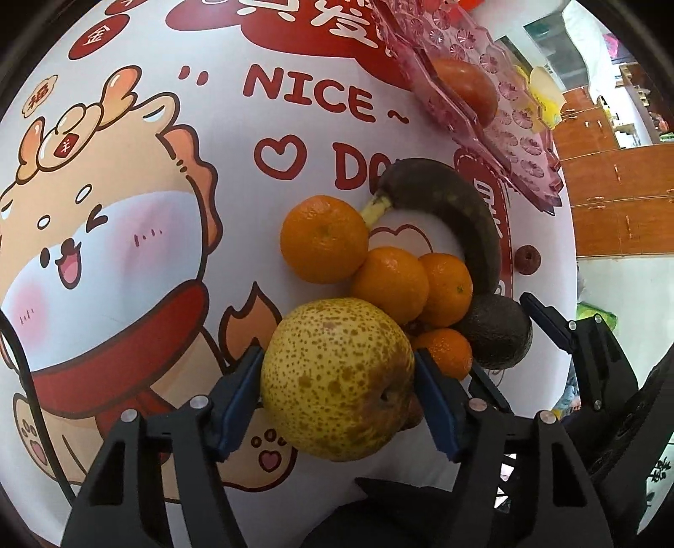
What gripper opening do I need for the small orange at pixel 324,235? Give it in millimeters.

38 millimetres

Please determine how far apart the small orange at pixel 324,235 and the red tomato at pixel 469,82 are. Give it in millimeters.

166 millimetres

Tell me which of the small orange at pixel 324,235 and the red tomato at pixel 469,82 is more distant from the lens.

the red tomato

